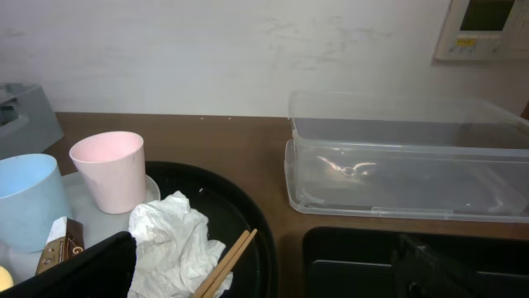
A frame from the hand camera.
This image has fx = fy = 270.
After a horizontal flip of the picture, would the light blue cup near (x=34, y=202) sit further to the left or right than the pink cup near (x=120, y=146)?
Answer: right
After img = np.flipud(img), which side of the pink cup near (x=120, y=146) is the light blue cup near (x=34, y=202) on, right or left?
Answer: left
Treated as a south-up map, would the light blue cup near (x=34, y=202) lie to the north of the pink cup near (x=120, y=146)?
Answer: yes
